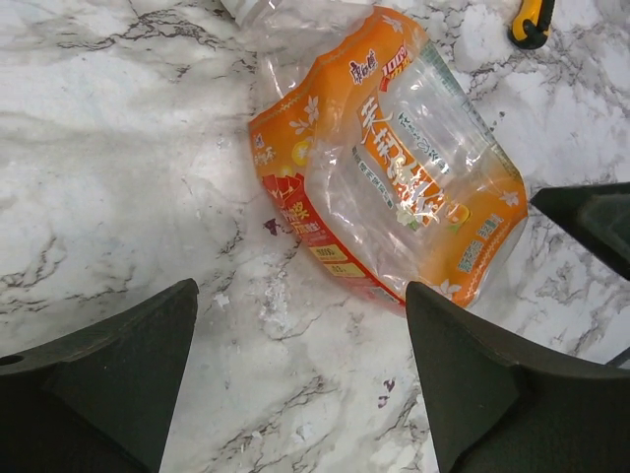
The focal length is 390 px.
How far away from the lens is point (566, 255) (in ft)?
1.245

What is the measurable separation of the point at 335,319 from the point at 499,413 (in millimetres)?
160

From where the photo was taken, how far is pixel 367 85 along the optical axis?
0.171 meters

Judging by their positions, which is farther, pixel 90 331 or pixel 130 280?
pixel 130 280

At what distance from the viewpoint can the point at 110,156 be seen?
0.539 ft

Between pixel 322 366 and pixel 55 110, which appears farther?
pixel 322 366

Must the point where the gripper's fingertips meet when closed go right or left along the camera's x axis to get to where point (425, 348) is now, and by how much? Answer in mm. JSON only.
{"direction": "right", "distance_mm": 41}

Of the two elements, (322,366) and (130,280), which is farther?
(322,366)

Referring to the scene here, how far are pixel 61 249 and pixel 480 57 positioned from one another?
0.306 meters

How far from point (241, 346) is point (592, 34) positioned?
0.457m

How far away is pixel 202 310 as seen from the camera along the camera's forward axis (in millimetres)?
188

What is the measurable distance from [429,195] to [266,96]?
0.100 metres

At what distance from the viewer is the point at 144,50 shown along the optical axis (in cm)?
17.0

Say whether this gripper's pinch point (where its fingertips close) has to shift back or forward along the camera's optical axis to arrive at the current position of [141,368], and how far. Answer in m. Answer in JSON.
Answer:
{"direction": "back", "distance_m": 0.047}

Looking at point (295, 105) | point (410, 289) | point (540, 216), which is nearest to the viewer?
point (410, 289)

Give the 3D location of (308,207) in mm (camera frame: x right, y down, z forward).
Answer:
(-4, -15, 173)

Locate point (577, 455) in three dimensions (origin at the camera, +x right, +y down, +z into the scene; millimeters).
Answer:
(39, 32, 57)

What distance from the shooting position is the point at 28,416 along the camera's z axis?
0.063 metres

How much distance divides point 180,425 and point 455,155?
19.6 centimetres

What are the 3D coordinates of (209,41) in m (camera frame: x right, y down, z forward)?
(-0.053, -0.096, 0.185)

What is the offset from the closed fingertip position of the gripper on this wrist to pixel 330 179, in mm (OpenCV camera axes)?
(12, -46, 22)

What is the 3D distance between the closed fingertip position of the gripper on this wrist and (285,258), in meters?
0.064

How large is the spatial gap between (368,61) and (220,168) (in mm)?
85

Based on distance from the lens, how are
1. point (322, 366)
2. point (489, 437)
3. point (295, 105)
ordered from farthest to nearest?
point (322, 366), point (295, 105), point (489, 437)

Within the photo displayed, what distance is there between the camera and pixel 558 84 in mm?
359

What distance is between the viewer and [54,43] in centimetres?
15.3

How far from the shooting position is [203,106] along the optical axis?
0.606ft
